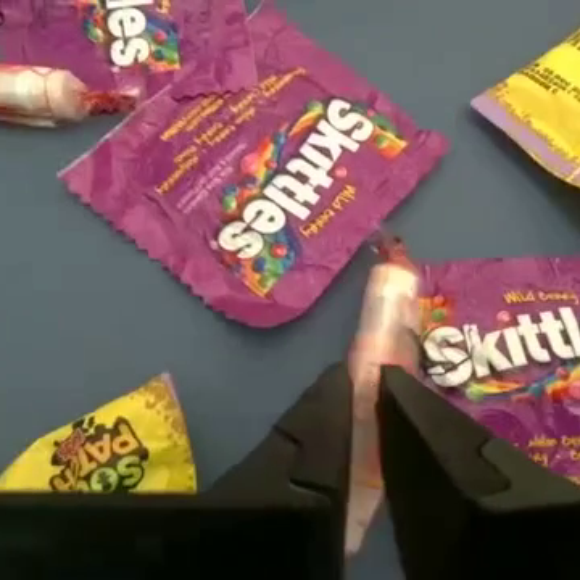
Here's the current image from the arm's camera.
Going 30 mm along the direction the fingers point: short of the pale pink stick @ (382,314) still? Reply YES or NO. NO
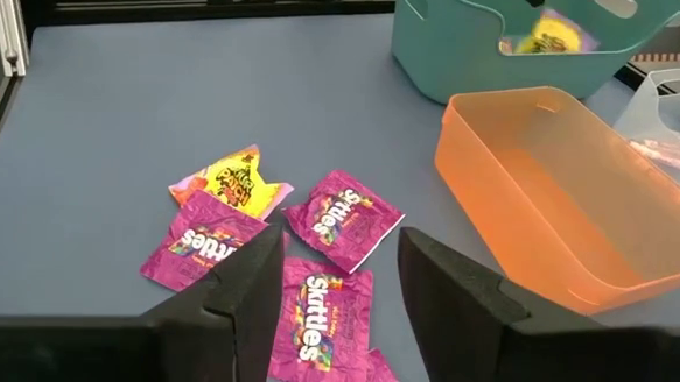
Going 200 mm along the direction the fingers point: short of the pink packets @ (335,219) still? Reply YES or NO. NO
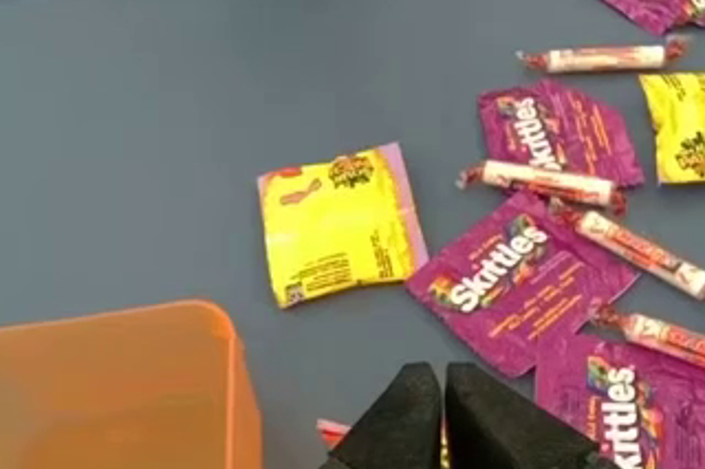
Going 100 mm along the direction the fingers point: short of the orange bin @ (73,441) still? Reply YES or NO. YES
